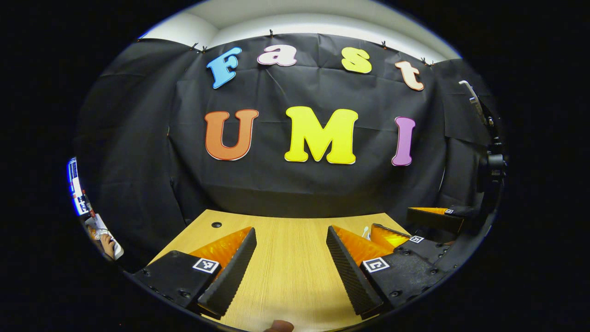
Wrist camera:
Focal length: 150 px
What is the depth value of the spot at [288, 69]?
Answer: 16.4 inches
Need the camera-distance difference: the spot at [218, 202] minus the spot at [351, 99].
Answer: 2.7 inches
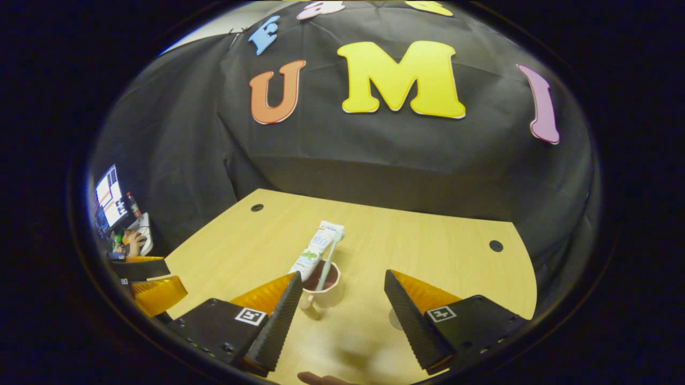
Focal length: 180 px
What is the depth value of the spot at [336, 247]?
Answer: 16.9 inches
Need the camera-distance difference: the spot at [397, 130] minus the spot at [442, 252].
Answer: 3.0 inches
